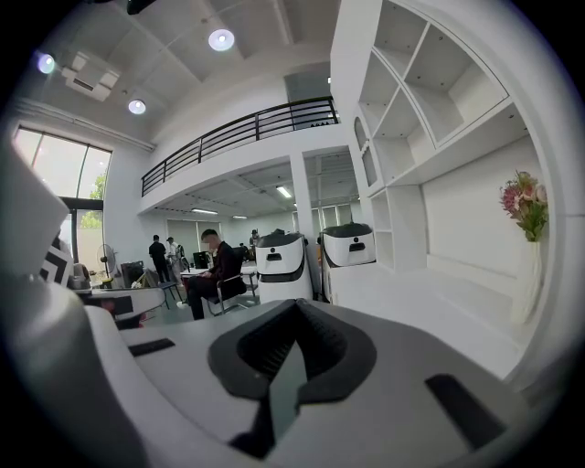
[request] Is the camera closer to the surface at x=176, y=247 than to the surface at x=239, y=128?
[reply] no
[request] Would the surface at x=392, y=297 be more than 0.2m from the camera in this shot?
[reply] yes
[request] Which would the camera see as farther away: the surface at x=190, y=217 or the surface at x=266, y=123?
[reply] The surface at x=190, y=217 sits farther back.
